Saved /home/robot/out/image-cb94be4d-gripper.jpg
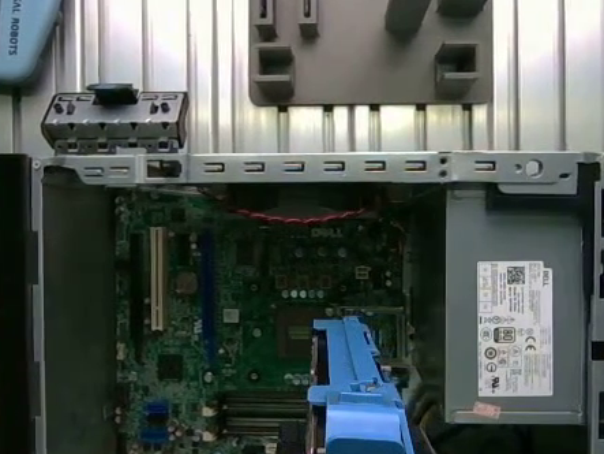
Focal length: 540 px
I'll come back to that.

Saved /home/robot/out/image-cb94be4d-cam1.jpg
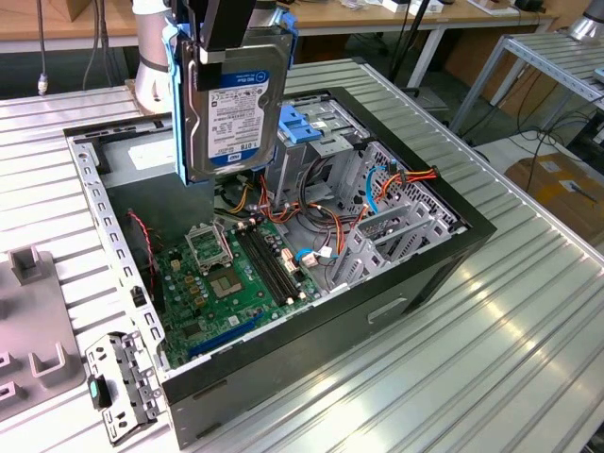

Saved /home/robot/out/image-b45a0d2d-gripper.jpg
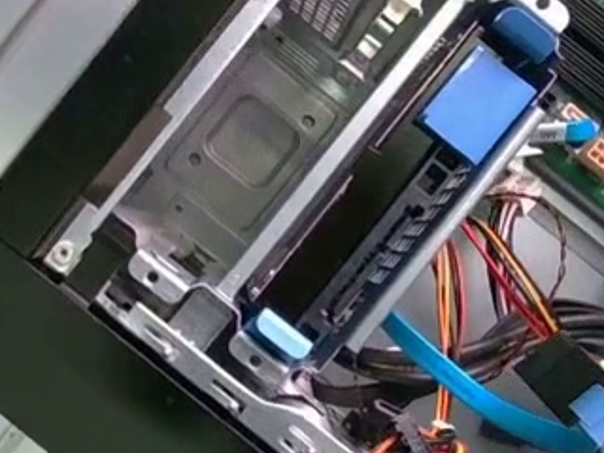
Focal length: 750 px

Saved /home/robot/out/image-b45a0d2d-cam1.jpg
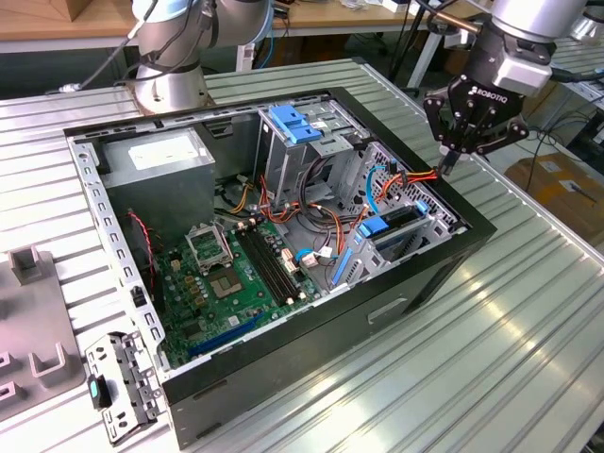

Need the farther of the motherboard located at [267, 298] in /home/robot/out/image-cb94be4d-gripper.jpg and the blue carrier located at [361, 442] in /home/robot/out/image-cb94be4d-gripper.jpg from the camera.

The motherboard

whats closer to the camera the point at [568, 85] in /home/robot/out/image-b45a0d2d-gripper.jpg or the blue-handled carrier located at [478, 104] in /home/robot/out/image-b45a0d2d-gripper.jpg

The blue-handled carrier located at [478, 104] in /home/robot/out/image-b45a0d2d-gripper.jpg

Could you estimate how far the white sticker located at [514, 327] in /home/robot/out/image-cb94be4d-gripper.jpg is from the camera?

About 30.3 cm

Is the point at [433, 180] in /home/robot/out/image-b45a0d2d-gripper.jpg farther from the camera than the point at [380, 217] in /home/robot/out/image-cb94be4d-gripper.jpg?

No

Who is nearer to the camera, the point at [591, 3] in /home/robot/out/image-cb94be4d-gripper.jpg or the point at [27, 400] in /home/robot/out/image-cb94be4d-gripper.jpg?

The point at [27, 400] in /home/robot/out/image-cb94be4d-gripper.jpg

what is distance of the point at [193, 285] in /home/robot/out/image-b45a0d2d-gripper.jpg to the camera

About 20.4 cm

